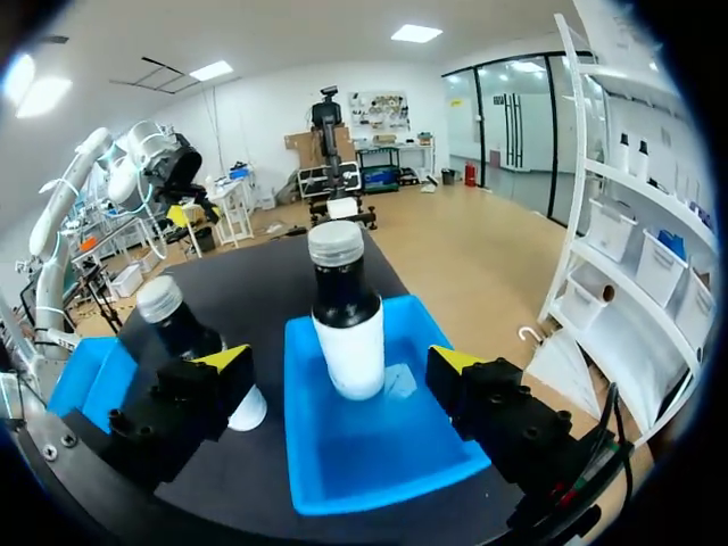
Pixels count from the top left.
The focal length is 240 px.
[INFO] pixel (218,98) observed depth: 2.97 meters
[INFO] further back: pixel (506,337) or pixel (348,59): pixel (348,59)
[INFO] pixel (518,214) distance from viewpoint: 2.57 meters
[INFO] pixel (220,146) depth (from camera): 3.40 meters
[INFO] Euclidean pixel (518,214)–pixel (516,206): 0.36 meters
[INFO] more distant: pixel (516,206) or pixel (553,332): pixel (516,206)
[INFO] distance between pixel (220,146) and pixel (506,337): 4.67 meters
